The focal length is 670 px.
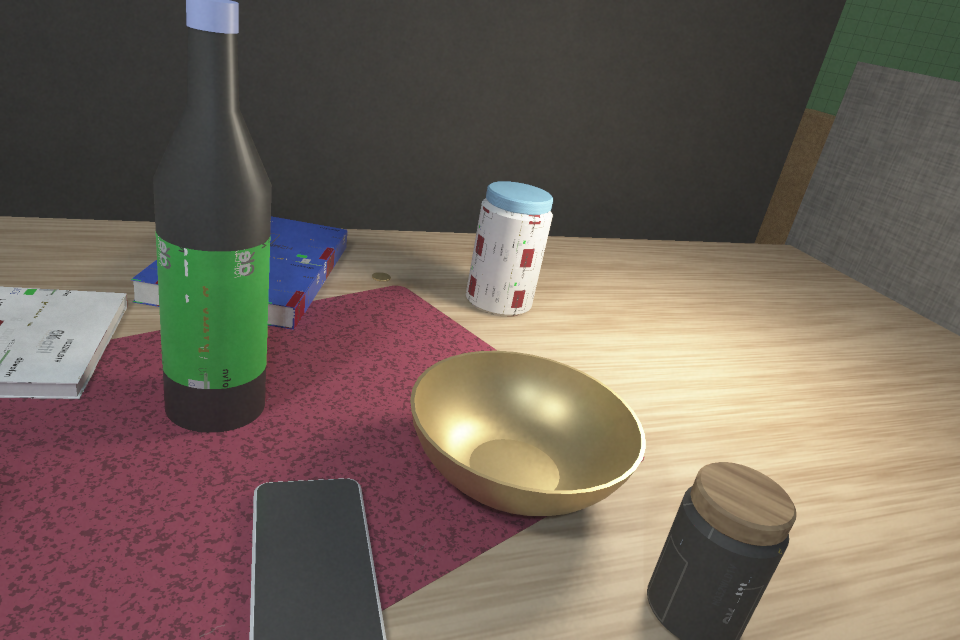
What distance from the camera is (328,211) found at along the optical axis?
1.026 metres

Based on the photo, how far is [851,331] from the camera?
3.029 ft

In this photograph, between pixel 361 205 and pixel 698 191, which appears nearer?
pixel 361 205

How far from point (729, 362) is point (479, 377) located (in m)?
0.350

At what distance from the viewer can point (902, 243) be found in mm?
1058

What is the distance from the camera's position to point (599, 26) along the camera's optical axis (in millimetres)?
1034

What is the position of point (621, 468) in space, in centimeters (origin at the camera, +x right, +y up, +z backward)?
(10.6, -11.1, -50.1)

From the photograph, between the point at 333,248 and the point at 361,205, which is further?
the point at 361,205

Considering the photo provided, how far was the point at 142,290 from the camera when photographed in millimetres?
658

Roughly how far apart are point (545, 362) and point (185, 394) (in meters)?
0.289

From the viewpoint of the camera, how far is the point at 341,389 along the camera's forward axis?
1.938ft

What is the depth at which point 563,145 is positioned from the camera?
111.1 centimetres

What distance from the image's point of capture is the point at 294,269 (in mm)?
734

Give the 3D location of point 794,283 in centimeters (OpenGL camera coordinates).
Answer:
(50.2, 5.8, -106.5)

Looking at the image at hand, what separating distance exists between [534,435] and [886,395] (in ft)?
1.523

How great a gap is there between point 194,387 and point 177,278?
0.086 m

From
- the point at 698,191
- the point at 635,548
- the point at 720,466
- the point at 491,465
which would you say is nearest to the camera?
the point at 720,466
